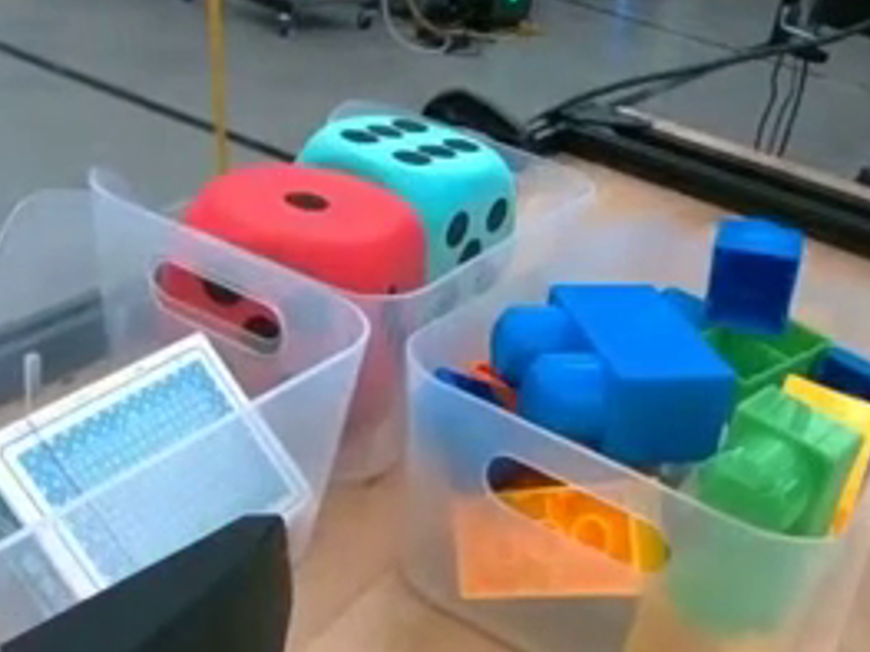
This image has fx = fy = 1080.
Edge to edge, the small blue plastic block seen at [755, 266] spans 2.8 centimeters.
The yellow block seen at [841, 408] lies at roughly 33.8 centimeters from the camera.
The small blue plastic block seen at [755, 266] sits 36.9 centimeters from the camera.
